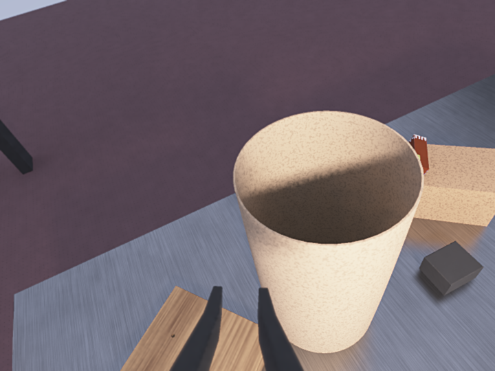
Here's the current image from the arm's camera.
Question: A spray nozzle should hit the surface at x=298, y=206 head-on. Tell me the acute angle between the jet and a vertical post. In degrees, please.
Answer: 89 deg

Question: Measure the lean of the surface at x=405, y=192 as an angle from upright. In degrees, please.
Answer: 0 deg

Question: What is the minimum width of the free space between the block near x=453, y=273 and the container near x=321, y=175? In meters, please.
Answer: 0.063 m

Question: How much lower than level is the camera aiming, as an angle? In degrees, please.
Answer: 48 deg

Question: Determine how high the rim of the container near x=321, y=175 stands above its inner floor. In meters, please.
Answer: 0.213 m

